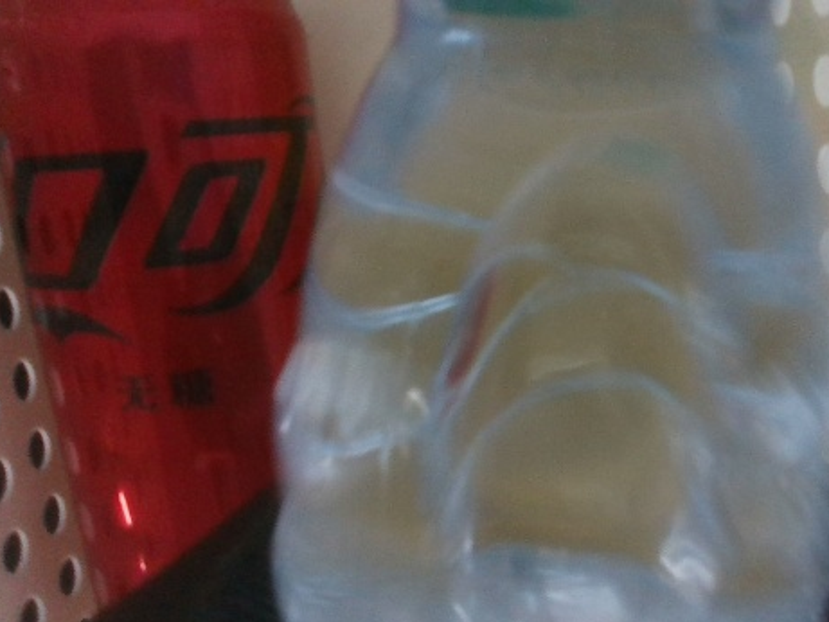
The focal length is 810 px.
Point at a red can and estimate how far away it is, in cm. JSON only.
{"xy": [139, 270], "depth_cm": 16.4}
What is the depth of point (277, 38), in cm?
17.1
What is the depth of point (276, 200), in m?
0.170
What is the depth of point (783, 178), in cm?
21.3
